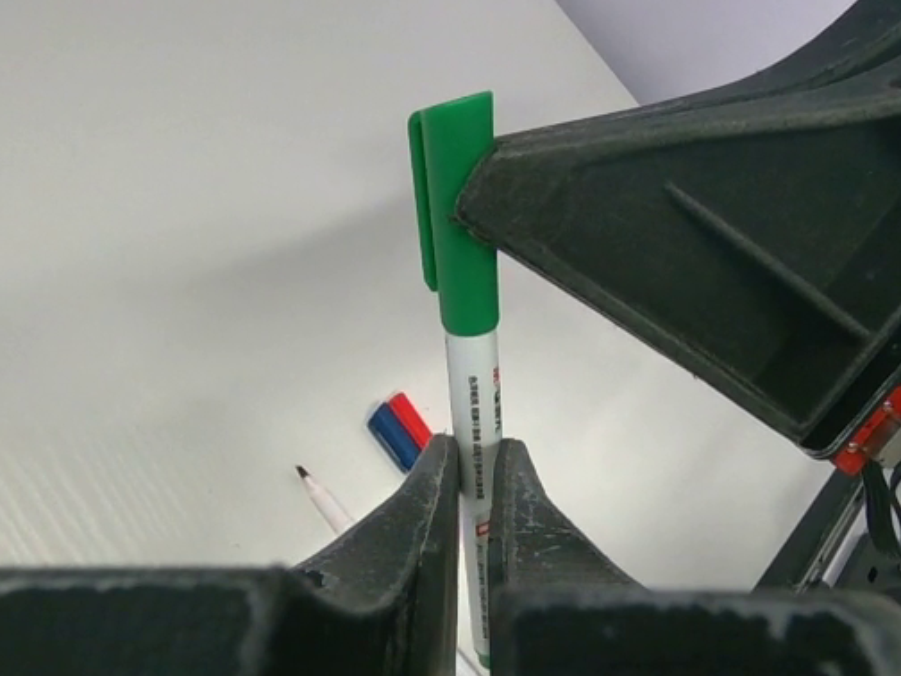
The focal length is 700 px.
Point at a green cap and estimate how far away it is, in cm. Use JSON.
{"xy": [449, 135], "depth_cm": 10.9}
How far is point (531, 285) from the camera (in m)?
0.47
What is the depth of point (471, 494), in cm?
14.0
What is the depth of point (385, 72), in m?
0.50
